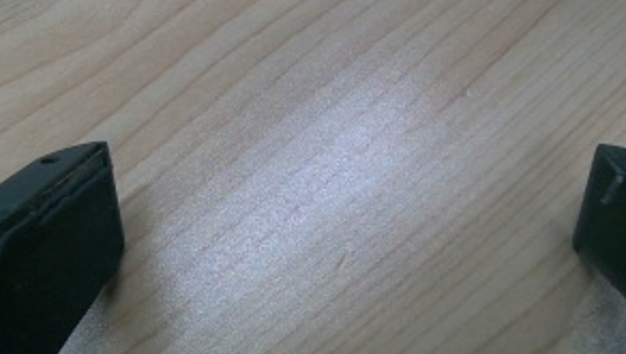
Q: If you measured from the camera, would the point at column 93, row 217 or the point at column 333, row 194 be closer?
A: the point at column 93, row 217
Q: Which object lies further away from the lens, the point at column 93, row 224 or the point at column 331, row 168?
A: the point at column 331, row 168
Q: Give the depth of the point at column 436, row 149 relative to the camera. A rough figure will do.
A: 11 cm
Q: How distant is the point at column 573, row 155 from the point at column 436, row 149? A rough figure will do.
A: 3 cm
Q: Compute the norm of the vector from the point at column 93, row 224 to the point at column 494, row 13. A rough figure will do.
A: 11 cm
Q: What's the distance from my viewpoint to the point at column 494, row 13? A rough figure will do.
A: 12 cm
